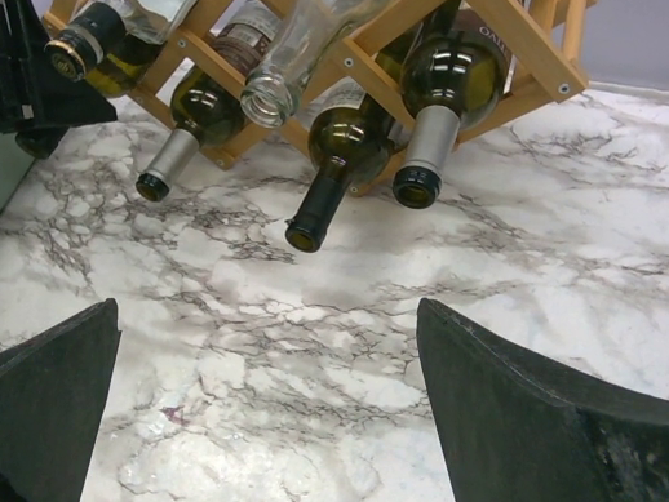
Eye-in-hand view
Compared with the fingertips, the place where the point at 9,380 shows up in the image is lower.
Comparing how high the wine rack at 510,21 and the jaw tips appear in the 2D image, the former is higher.
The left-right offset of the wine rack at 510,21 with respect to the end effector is 14.8 cm to the right.
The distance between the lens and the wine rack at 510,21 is 31.3 cm.
